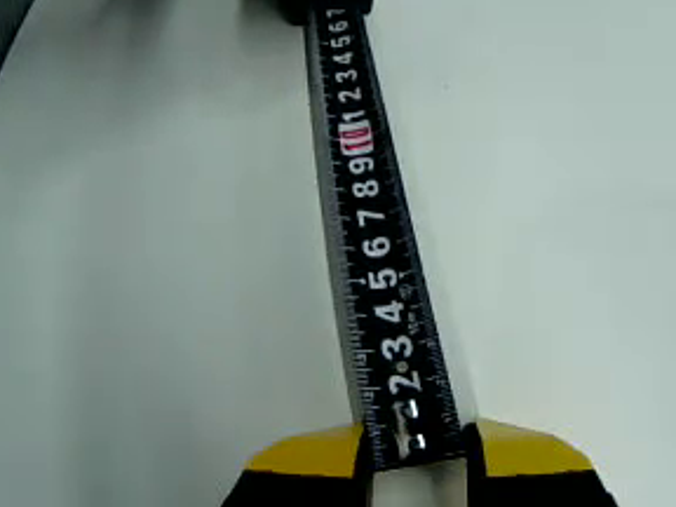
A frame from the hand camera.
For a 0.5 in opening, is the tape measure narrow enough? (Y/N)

N

